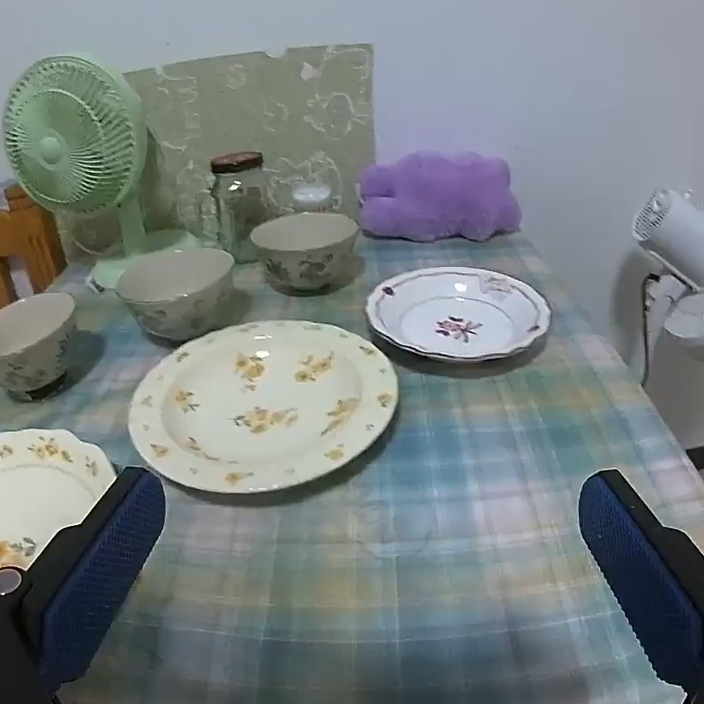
Prompt: Moving the scalloped floral plate at (257, 405) toward the purple plush: up or down, as seen in the picture?
Response: up

Prompt: If a person carried the scalloped floral plate at (257, 405) to the purple plush, would they be moving it farther from the camera or closer to the camera?
Response: farther

Prompt: Moving the scalloped floral plate at (257, 405) toward the green desk fan: is that a move to the left or to the right in this view?
Response: left

Prompt: Is the green desk fan positioned on the right or on the left of the purple plush, as seen in the image?
Response: left

Prompt: To get the green desk fan to the scalloped floral plate at (257, 405), which way does it have to go in the frame: down or up?
Response: down

